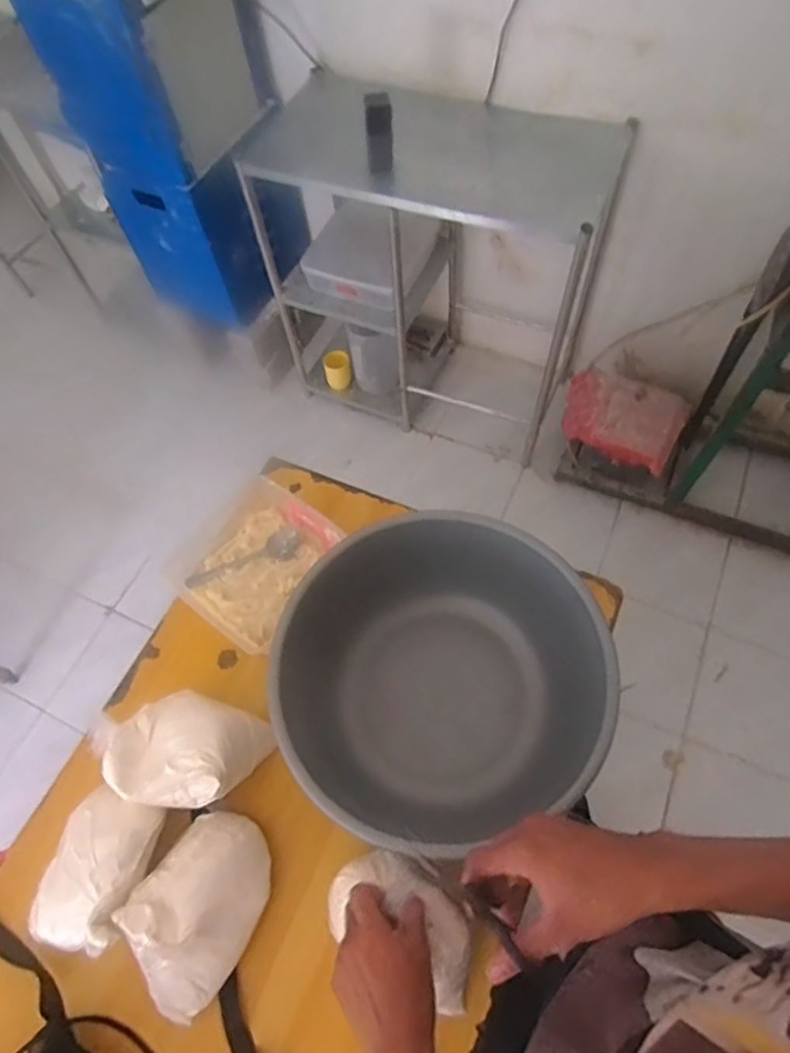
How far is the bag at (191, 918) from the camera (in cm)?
64.8
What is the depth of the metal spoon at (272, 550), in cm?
84.6
